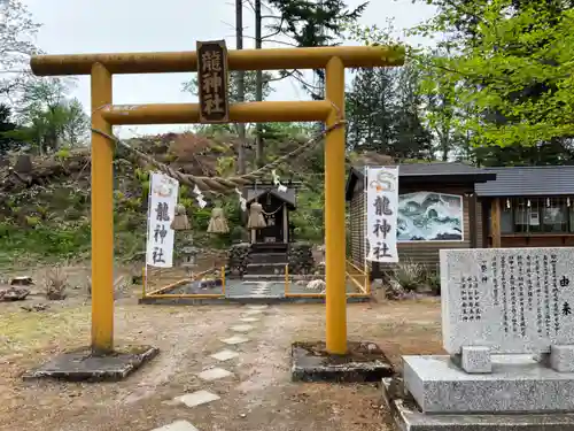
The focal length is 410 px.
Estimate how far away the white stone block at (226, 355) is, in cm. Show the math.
Edge pixels: (210, 356), (239, 354)
True span ≈ 39.2 cm
Apparent span = sqrt((239 - 210)^2 + (356 - 354)^2) = 29 px
Distance from the camera = focal length * true span / apparent span = 410 * 39.2 / 29 = 554.2 cm
